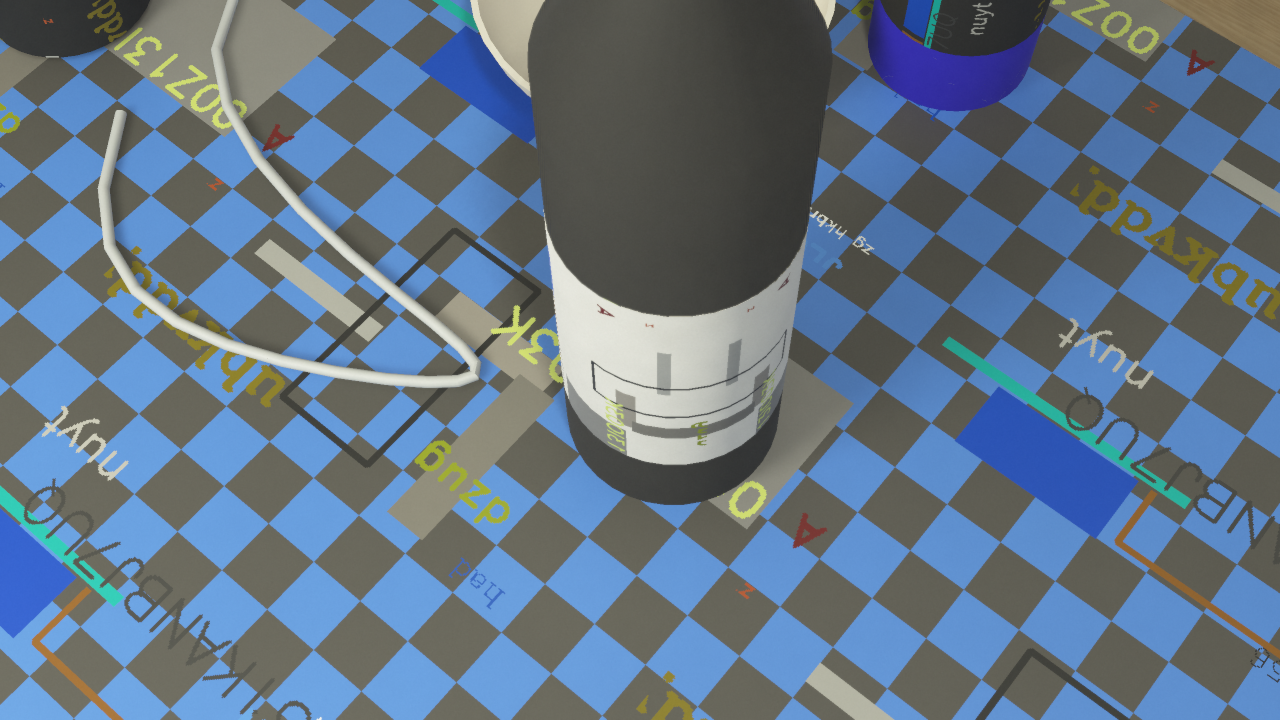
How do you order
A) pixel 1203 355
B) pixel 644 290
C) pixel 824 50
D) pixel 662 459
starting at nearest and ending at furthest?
pixel 824 50
pixel 644 290
pixel 662 459
pixel 1203 355

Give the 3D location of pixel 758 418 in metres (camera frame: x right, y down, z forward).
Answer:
(0.045, 0.022, 0.612)

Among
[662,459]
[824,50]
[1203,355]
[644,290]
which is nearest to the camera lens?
[824,50]

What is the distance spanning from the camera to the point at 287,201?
72.0 centimetres

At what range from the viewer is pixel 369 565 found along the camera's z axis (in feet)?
2.108

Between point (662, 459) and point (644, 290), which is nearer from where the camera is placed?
point (644, 290)

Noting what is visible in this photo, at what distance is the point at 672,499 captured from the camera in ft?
2.127

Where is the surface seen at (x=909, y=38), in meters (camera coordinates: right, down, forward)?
(0.118, -0.141, 0.712)

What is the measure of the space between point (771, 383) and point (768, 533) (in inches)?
3.11

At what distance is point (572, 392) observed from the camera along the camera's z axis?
24.22 inches

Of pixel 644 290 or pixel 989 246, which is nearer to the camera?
pixel 644 290

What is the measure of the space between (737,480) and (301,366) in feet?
0.618

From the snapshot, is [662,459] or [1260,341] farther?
[1260,341]

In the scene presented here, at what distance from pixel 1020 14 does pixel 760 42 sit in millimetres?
293

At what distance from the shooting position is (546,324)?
2.272 ft

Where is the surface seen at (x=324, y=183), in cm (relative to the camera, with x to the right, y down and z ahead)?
(-14.1, -7.9, 72.7)

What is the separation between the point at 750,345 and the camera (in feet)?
1.801

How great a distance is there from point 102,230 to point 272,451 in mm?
135

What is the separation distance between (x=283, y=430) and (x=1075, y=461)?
32.5 cm

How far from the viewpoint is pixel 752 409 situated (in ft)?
1.966

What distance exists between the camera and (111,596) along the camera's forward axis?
2.092ft

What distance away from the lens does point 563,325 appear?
1.876 ft

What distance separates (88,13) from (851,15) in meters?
0.352
